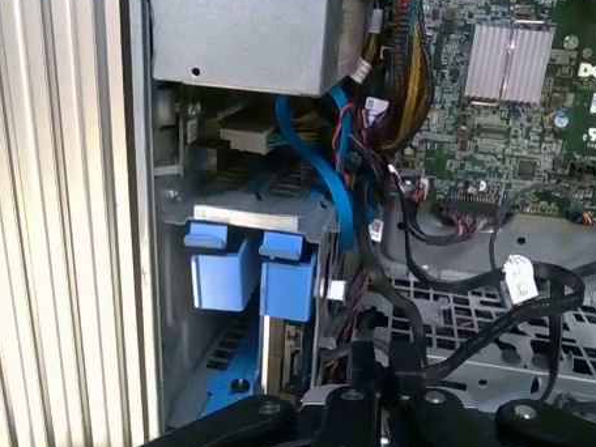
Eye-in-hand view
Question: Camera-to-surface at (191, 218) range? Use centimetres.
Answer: 21.8 cm.

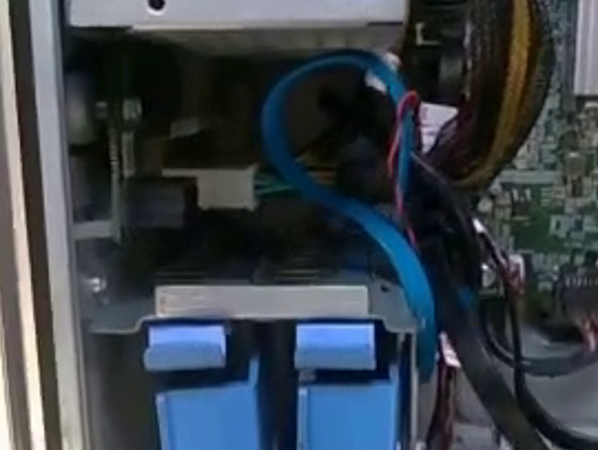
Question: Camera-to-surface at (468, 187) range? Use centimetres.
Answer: 24.6 cm.

